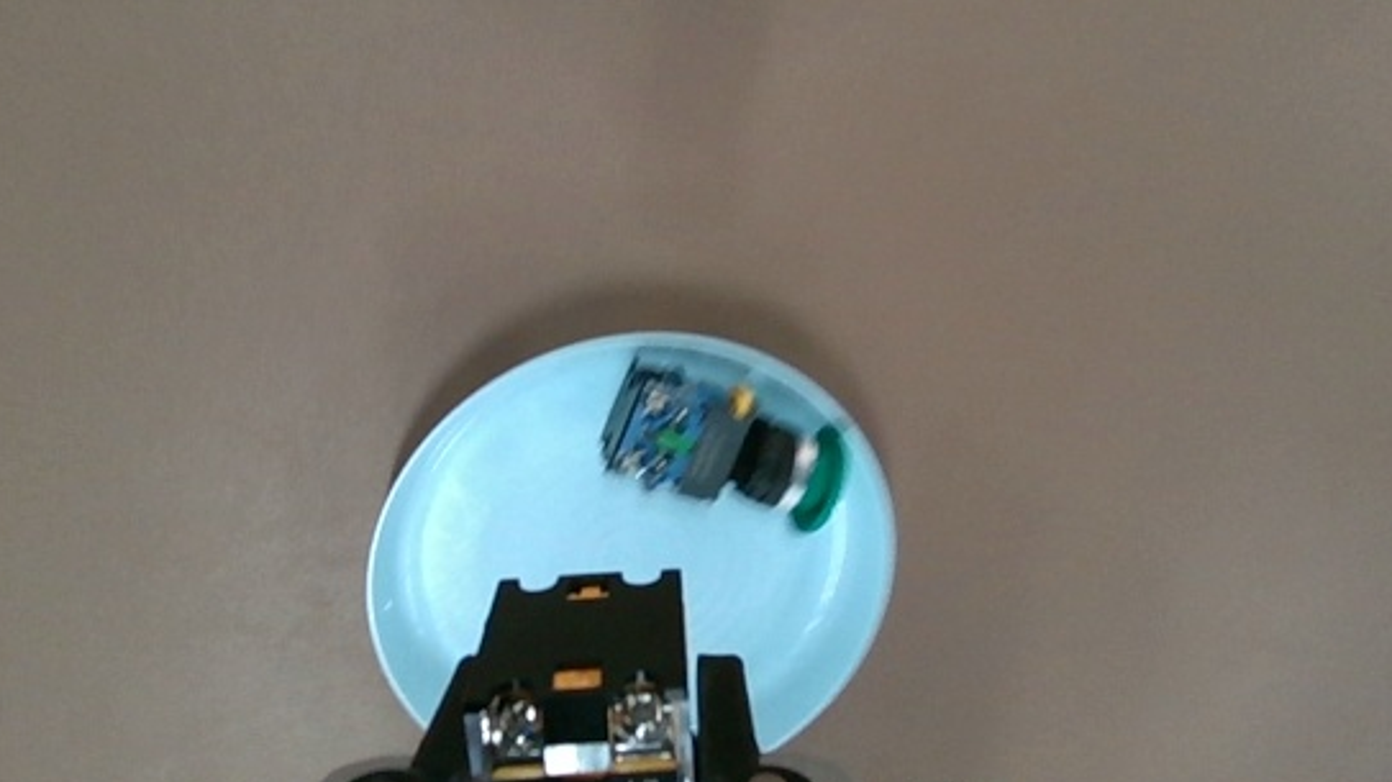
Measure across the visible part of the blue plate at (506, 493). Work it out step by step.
Real size ≈ 18.0 cm
Opposite edges: (380, 515), (894, 553)
Size in pixels = sqrt((894 - 380)^2 + (553 - 515)^2) = 515 px
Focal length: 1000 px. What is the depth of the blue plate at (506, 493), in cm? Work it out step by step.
Depth = focal length * real size / size in pixels = 1000 * 18.0 / 515 = 35.0 cm
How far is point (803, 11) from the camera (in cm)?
31.3
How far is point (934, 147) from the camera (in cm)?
33.4
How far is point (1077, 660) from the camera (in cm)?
41.2
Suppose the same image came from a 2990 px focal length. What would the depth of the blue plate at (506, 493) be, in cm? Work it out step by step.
Depth = focal length * real size / size in pixels = 2990 * 18.0 / 515 = 104.5 cm
